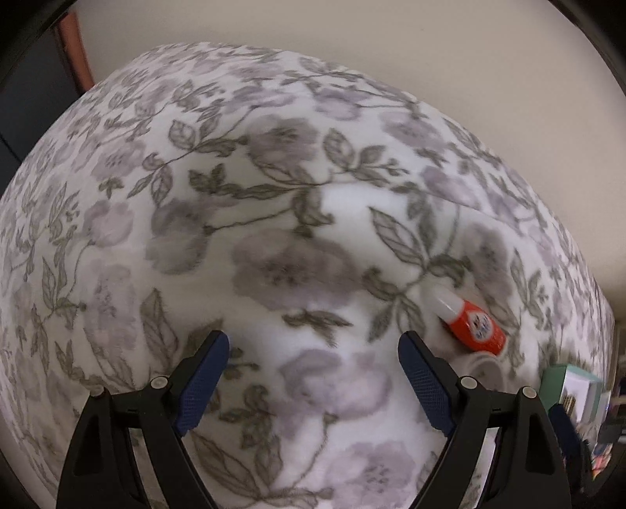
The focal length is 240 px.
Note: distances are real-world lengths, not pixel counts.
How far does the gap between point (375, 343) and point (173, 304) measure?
0.410 feet

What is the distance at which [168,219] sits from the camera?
0.480ft

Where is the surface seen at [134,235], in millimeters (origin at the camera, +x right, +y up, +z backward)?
(-130, 24, -139)

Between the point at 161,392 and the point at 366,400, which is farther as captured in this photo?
the point at 366,400

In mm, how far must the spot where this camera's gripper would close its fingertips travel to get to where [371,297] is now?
43

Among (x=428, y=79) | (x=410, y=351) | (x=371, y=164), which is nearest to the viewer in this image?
(x=410, y=351)

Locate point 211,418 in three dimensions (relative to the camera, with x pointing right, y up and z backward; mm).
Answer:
(-59, -87, -111)

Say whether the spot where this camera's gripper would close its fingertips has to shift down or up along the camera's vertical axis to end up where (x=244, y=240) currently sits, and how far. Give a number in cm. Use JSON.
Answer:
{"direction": "up", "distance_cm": 5.3}

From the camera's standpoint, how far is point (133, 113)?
0.182 meters

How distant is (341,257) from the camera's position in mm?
152

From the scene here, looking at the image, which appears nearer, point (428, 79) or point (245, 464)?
point (245, 464)

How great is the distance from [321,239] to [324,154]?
0.252ft

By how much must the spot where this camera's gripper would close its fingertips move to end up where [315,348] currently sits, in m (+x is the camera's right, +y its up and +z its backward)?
(0.002, -0.010, -0.002)

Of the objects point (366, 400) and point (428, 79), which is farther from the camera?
point (428, 79)

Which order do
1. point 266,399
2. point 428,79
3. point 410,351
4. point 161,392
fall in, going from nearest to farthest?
1. point 161,392
2. point 410,351
3. point 266,399
4. point 428,79

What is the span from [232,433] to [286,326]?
0.243ft

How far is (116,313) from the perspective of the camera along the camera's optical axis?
0.120 metres

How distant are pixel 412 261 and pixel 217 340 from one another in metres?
0.131

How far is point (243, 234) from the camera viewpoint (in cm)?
14.9

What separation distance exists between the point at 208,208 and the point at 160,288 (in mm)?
63

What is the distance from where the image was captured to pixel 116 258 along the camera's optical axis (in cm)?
13.1

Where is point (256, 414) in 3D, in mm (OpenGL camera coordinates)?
(-31, -82, -116)

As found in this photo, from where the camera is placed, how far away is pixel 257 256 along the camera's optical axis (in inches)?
5.72

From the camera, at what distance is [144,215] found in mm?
145

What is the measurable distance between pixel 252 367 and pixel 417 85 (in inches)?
14.11

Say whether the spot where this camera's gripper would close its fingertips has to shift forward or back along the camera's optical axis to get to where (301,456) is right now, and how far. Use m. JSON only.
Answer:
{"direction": "back", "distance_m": 0.020}

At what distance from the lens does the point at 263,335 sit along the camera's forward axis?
131 millimetres
